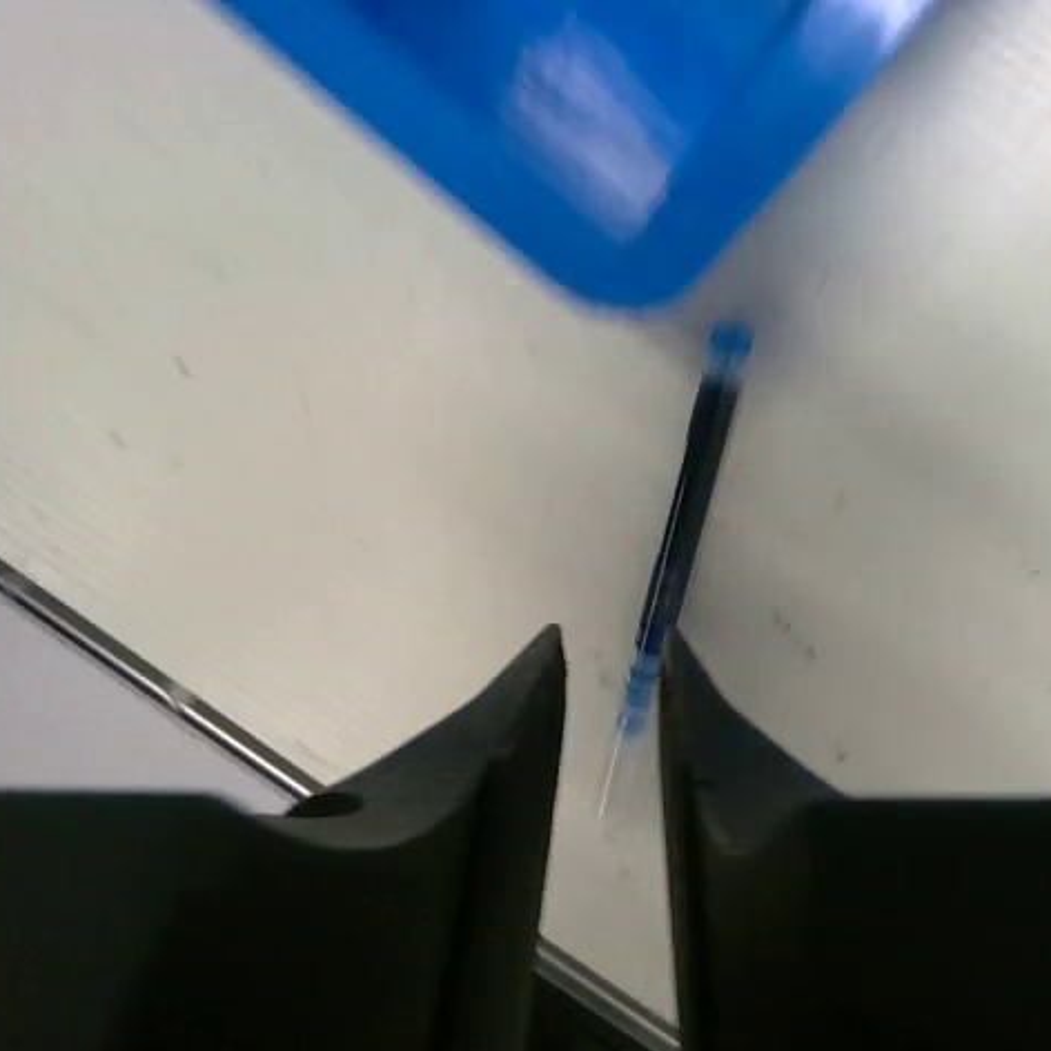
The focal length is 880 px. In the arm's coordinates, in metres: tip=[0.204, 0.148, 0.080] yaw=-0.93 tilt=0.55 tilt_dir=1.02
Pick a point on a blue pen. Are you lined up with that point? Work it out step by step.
Blue pen: pixel (715, 406)
Going straight down, the gripper lands at: (690, 506)
Gap right in the image ~ 0.005 m
Gap up in the image ~ 0.025 m
Image right, in the arm's axes = (cos(yaw), sin(yaw)) = (cos(-0.93), sin(-0.93)) = (0.598, -0.802)
Image up, in the arm's axes = (-sin(yaw), cos(yaw)) = (0.802, 0.598)
Move = gap right * image right + gap up * image up = 0.005 * (0.598, -0.802) + 0.025 * (0.802, 0.598) = (0.023, 0.011) m
Target = tip + move = (0.204, 0.148) + (0.023, 0.011) = (0.227, 0.159) m
Length of the move = sqrt(0.023**2 + 0.011**2) = 0.025 m
Lined up (within 0.02 m)? 0.025 >= 0.02, so no
